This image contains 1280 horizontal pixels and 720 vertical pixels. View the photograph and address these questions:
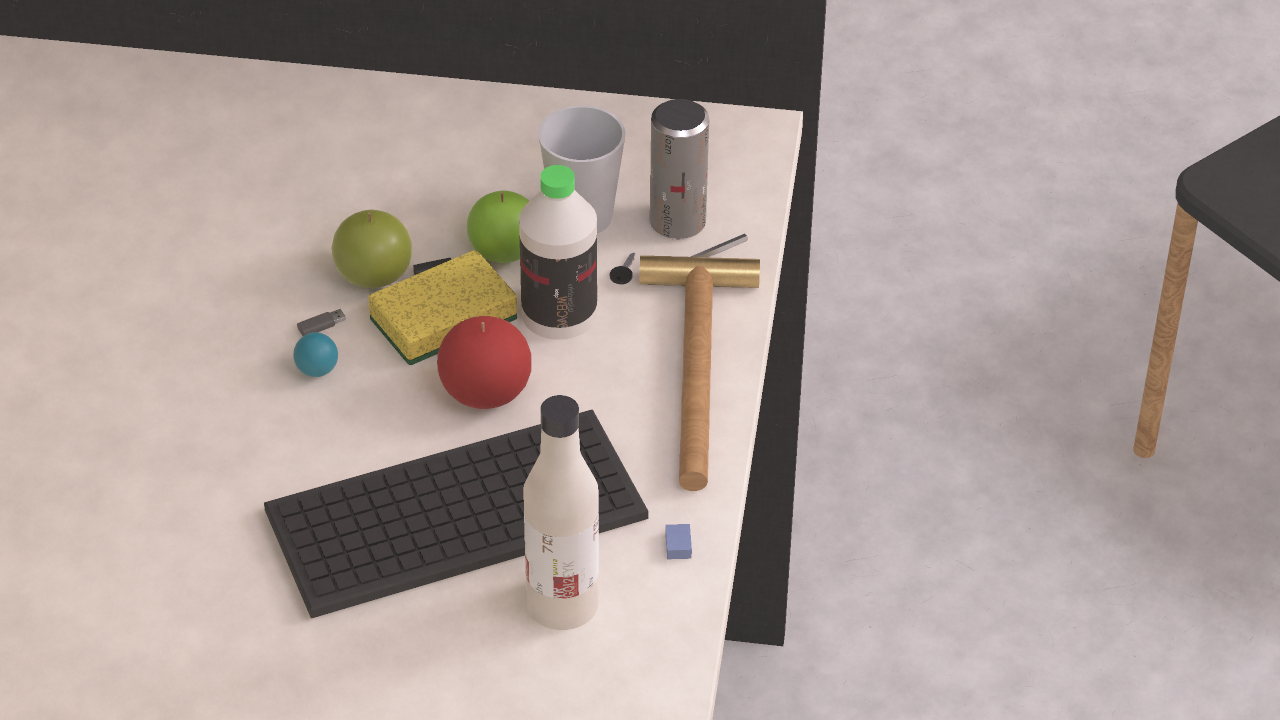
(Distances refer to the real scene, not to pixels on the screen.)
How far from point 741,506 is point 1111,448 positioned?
142.8cm

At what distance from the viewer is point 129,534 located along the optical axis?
256.5cm

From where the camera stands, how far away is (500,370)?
2.623m

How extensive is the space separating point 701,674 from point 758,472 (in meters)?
1.021

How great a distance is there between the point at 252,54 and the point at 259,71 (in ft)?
0.448

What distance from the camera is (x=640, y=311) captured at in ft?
9.066

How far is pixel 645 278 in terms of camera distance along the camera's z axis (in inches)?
109.16

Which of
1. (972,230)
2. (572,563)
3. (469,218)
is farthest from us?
(972,230)

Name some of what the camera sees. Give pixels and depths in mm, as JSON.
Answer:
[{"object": "hammer", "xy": [697, 344], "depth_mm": 2697}, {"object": "key", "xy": [622, 271], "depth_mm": 2796}]

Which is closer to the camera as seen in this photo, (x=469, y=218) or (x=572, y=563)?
(x=572, y=563)

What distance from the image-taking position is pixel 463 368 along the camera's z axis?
2.623 meters

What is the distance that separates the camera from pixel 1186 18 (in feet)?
14.953

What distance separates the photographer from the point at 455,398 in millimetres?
2650

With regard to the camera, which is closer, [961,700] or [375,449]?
[375,449]

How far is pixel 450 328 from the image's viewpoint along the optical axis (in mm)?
2709

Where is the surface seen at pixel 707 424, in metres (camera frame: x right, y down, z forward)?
(0.059, 0.056, 2.636)

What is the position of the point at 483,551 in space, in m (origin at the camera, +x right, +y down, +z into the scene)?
(-0.131, 0.161, 2.536)

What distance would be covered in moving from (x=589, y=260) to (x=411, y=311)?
0.169 metres
